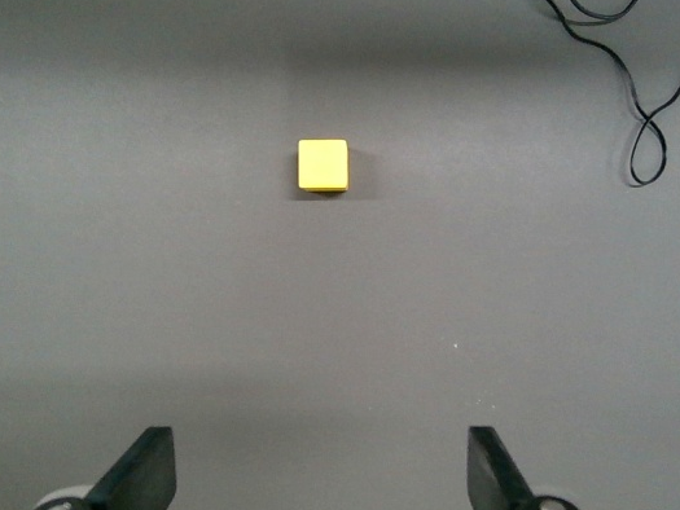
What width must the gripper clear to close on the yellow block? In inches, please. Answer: around 2.0 inches
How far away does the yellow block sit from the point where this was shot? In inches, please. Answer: around 20.5 inches
